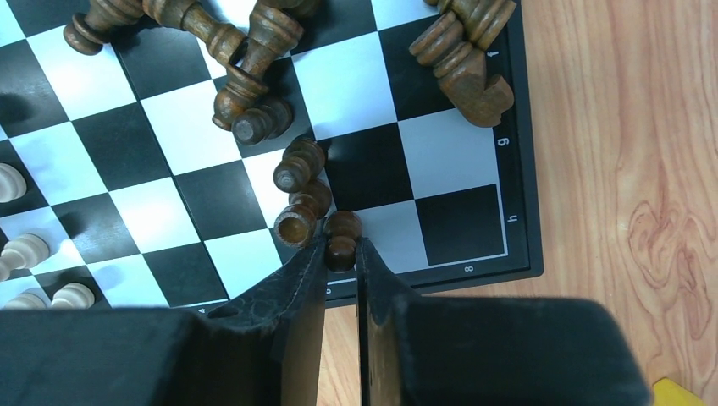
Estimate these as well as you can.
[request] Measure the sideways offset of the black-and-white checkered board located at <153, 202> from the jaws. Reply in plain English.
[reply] Approximately 8.2 cm to the left.
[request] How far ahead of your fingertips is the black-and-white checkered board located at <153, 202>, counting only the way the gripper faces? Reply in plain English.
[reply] 1.8 cm ahead.
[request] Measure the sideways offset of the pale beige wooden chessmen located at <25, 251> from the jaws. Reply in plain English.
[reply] 14.5 cm to the left or so.
